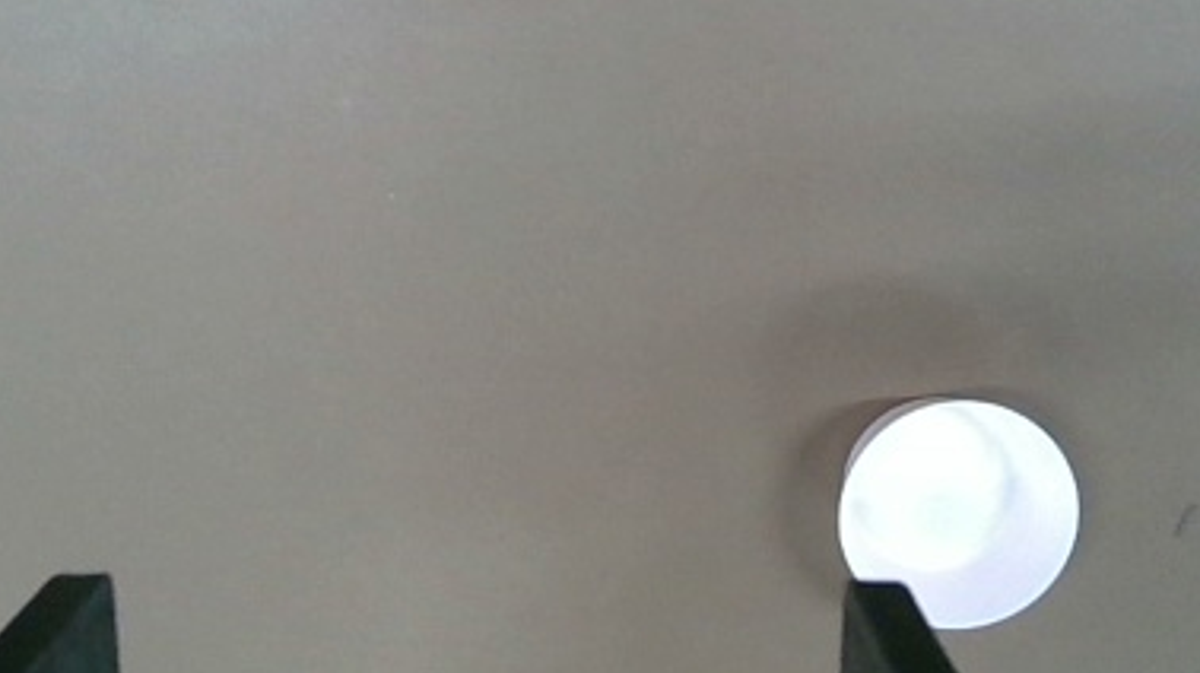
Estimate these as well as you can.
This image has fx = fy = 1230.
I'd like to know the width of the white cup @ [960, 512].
Around 0.123m
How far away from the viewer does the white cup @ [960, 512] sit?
Around 0.647m
